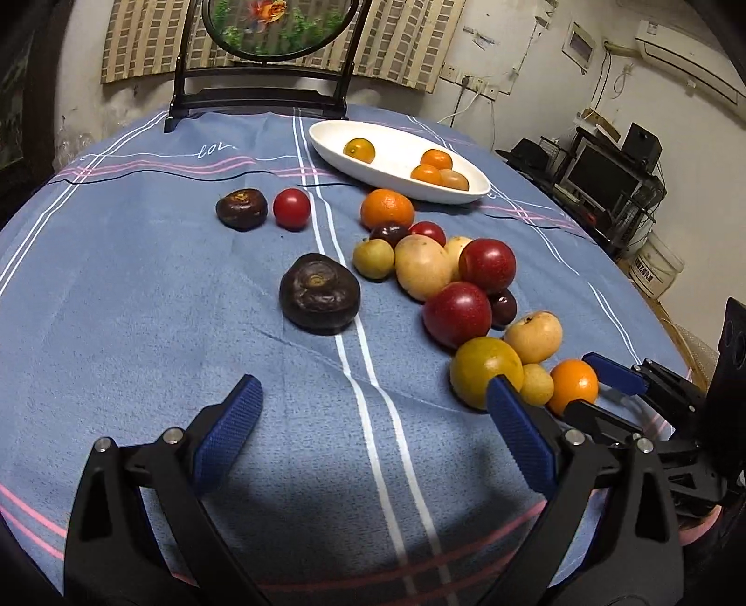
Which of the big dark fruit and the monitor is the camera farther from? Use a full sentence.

In terms of distance to the camera, between the big dark fruit and the monitor the larger belongs to the monitor.

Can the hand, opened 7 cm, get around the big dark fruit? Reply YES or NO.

YES

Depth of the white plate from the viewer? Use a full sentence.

The camera sees the white plate at a depth of 27 cm.

